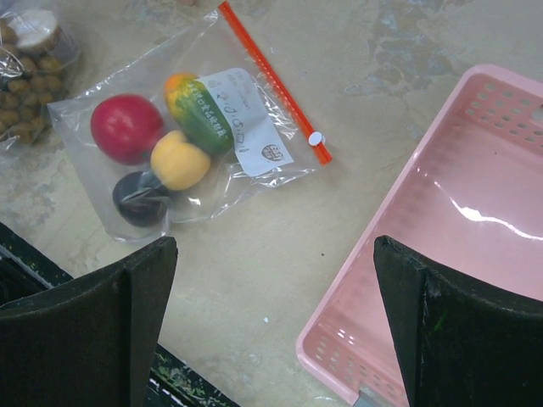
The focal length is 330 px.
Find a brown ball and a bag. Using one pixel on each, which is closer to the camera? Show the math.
Brown ball: at (28, 65), depth ≈ 40.4 cm
Bag: at (246, 144), depth ≈ 36.0 cm
Compare the depths: 36.0 < 40.4
Answer: bag
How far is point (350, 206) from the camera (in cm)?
36.3
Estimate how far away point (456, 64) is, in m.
0.35
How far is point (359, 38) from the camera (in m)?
0.38
